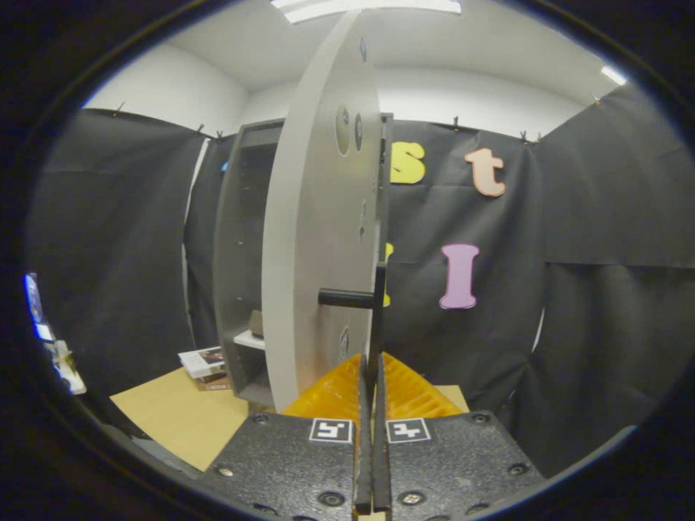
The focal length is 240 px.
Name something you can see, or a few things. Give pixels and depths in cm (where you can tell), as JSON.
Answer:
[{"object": "grey cabinet door", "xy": [321, 239]}, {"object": "shelf", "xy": [250, 339], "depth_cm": 56.9}, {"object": "thin black door handle", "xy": [378, 318]}]

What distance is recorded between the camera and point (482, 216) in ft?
2.946

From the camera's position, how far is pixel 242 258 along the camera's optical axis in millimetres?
620

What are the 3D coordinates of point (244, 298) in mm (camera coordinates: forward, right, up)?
(639, -303, -123)

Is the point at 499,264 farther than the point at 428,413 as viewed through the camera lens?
Yes

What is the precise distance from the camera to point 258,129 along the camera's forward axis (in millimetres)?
509

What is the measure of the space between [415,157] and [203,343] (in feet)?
5.214

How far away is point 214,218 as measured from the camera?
1088mm

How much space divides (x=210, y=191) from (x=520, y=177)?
157.4 centimetres

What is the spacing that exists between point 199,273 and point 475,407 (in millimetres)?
1695

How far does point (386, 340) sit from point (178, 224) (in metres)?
1.268

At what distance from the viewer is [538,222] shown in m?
0.800

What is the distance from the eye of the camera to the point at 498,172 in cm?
86.8

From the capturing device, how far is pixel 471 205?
91.0 centimetres

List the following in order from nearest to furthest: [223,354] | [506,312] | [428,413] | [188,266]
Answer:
[428,413], [223,354], [506,312], [188,266]

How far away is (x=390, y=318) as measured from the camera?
98.1cm

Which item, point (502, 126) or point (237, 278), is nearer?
point (237, 278)

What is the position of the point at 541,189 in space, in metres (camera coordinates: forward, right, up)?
(0.783, 0.886, 0.401)
